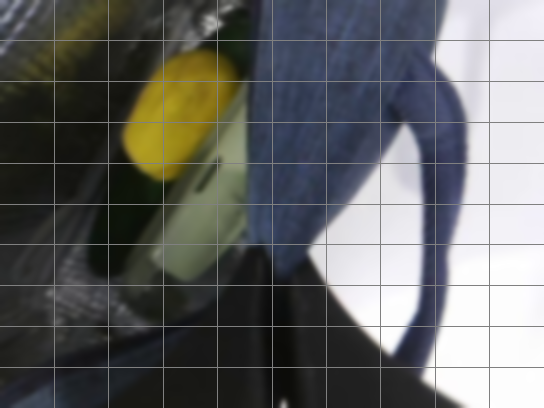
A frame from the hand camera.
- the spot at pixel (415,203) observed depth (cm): 30.7
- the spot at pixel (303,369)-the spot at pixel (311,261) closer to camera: spot at pixel (303,369)
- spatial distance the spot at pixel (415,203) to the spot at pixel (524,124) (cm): 8.1
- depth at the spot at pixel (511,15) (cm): 29.3
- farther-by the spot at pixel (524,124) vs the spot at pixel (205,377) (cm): 22.3
